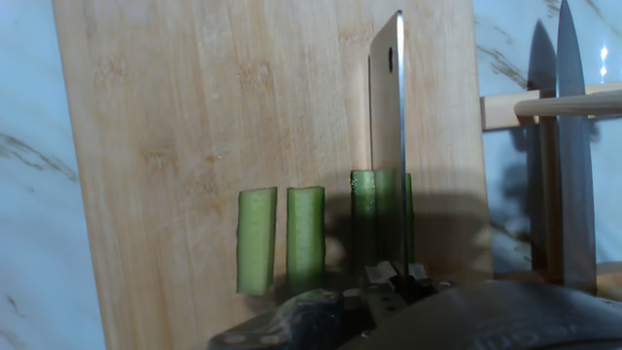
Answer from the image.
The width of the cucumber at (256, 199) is 2.1 cm.
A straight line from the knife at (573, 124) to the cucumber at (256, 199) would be 17.8 cm long.
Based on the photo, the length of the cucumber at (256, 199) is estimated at 6.0 cm.
